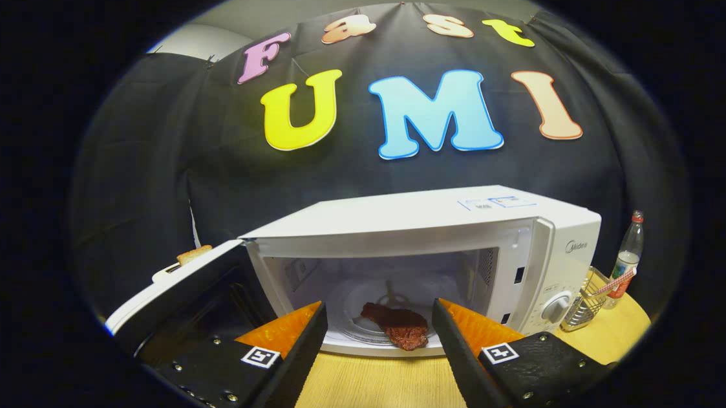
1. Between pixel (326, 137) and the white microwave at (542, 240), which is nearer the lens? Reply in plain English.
Out of the white microwave at (542, 240) and pixel (326, 137), closest to the camera is the white microwave at (542, 240).
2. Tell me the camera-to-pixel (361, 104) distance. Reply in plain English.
Pixel (361, 104) sits 57.1 centimeters from the camera.
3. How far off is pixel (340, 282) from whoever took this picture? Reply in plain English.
Pixel (340, 282) lies at roughly 41.8 centimeters from the camera.
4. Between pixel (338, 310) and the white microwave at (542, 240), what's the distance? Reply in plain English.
The direct distance between pixel (338, 310) and the white microwave at (542, 240) works out to 32.9 centimeters.
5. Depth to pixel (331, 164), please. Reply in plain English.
The z-distance from the camera to pixel (331, 164) is 61.0 centimeters.
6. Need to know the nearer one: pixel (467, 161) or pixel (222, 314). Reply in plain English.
Comparing pixel (467, 161) and pixel (222, 314), the smaller distance from the camera belongs to pixel (222, 314).
